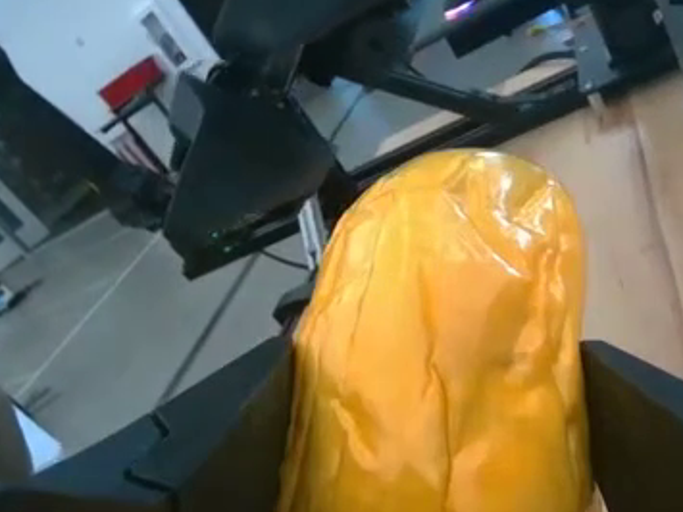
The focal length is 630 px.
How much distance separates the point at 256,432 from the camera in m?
0.084

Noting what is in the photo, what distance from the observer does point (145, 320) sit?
3.725 metres

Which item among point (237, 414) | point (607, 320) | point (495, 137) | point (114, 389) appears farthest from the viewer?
point (114, 389)

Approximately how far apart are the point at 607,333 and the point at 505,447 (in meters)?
0.304

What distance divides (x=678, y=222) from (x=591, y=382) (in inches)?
14.06

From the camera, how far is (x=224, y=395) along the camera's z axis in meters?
0.082

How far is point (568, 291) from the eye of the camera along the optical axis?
3.88 inches

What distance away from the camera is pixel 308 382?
0.320ft

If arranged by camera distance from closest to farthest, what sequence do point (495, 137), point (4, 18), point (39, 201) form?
1. point (495, 137)
2. point (4, 18)
3. point (39, 201)

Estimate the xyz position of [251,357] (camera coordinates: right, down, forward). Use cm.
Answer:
(-1.4, 1.5, 9.6)

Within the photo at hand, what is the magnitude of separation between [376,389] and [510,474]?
0.022m

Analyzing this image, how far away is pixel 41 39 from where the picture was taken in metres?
5.277

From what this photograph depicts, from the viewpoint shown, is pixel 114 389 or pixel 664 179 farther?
pixel 114 389

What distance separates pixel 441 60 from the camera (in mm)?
1011

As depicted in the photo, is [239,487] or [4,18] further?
[4,18]

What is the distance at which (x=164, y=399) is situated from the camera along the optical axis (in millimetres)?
2769

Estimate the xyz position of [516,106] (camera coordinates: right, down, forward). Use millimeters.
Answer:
(185, -157, 644)

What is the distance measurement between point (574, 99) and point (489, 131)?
93mm

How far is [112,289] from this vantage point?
467.6 cm

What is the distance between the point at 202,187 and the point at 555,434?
4.79 inches

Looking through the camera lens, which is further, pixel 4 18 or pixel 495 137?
pixel 4 18

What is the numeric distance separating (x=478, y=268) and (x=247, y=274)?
130.69 inches

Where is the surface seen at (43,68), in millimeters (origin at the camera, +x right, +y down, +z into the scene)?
(-2465, -1560, 5346)
